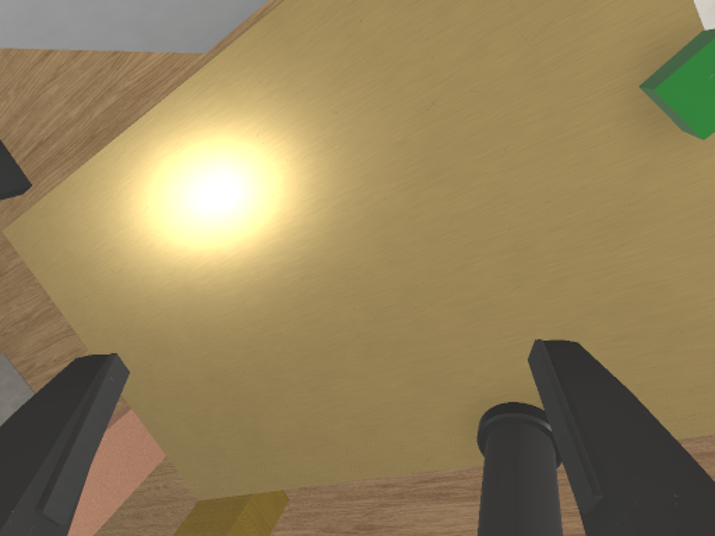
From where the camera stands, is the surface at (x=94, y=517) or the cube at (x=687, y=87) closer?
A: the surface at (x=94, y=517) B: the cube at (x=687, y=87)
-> B
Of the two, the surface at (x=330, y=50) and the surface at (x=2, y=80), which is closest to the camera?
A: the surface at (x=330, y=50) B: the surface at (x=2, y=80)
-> A
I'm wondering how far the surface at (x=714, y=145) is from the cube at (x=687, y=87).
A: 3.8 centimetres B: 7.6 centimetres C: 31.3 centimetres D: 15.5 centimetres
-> B
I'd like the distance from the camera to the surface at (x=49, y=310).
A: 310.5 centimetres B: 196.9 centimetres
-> B
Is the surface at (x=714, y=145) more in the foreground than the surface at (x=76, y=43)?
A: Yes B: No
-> A
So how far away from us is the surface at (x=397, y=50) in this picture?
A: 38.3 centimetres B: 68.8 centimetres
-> A
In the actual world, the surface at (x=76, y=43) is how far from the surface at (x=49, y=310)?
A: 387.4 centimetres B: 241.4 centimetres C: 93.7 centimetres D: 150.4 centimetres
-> D
